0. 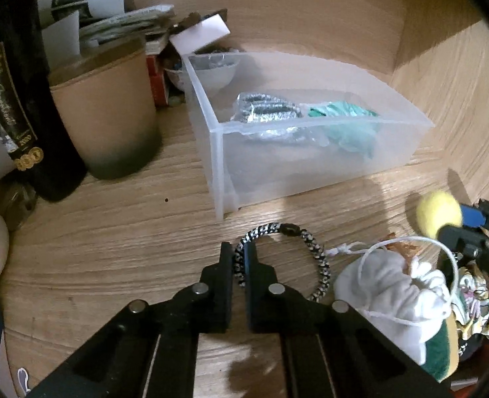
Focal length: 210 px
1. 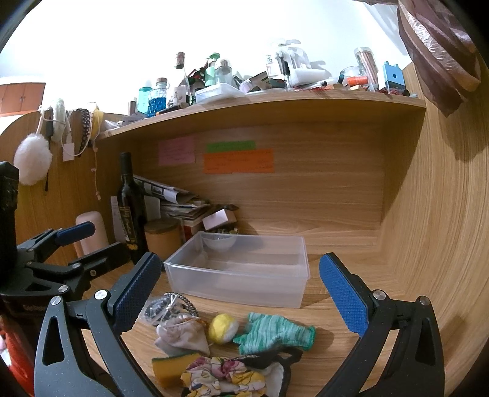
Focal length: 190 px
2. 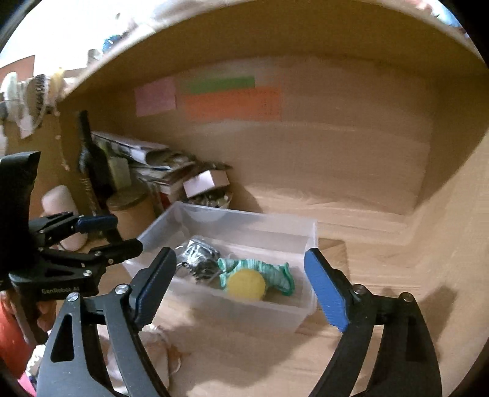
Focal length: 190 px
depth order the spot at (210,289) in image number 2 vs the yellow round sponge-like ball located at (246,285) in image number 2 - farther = the yellow round sponge-like ball located at (246,285) in image number 2
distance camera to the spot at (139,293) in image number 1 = 0.075 meters
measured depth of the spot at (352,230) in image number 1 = 0.454 meters
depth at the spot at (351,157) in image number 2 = 0.296 meters
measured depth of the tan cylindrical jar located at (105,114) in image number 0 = 0.111 meters
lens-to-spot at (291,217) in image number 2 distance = 0.283 meters
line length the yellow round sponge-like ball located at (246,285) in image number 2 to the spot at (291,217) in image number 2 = 0.127 meters
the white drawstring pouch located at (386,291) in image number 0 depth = 0.078 meters
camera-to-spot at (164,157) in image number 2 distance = 0.378 meters
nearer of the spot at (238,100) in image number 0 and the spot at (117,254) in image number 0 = the spot at (117,254) in image number 0
